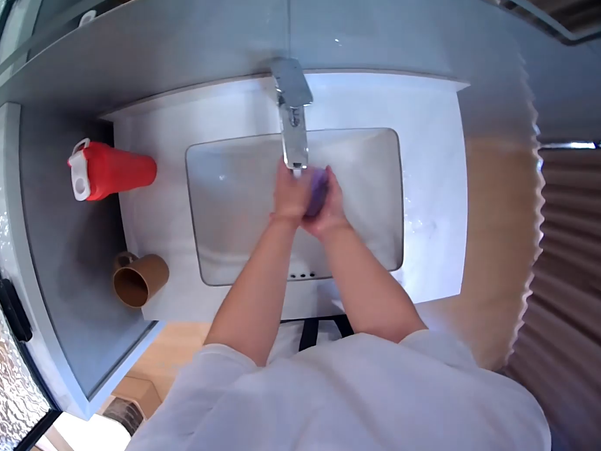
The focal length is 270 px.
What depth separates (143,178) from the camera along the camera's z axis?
1.507 ft

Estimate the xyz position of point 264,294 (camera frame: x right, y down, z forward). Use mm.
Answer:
(-56, 109, 411)

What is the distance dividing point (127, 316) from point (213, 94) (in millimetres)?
589

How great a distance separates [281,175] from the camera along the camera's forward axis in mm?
461

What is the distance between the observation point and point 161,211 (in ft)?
1.676

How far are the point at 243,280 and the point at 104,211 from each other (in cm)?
37.0

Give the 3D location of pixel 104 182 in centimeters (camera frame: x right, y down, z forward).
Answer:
(-30.0, -6.9, 33.0)

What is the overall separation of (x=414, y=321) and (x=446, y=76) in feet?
1.580

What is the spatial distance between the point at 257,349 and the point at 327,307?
0.210 meters

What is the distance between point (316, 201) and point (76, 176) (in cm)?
42.2

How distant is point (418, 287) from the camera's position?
1.851 feet

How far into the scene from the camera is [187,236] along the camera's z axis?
52.0cm

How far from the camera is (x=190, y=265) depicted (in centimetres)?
54.7

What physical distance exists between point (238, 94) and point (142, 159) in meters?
0.230

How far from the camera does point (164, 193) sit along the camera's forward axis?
504 millimetres

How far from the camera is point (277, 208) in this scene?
18.19 inches

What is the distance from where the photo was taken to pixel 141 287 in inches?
16.97

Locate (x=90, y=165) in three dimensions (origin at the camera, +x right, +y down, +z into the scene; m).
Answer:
(-0.304, -0.090, 0.296)
